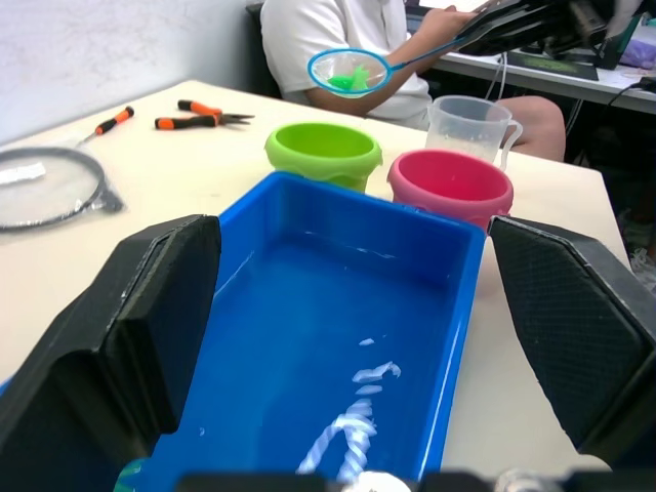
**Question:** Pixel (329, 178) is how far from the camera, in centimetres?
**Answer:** 35.1 centimetres

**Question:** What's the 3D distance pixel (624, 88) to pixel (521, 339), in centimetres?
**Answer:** 124.7 centimetres

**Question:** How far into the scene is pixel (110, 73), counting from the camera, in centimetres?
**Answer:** 64.6 centimetres

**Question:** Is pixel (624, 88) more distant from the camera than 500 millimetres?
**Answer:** yes

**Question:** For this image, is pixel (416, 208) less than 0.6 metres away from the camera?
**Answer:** yes

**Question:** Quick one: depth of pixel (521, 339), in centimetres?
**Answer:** 8.5 centimetres

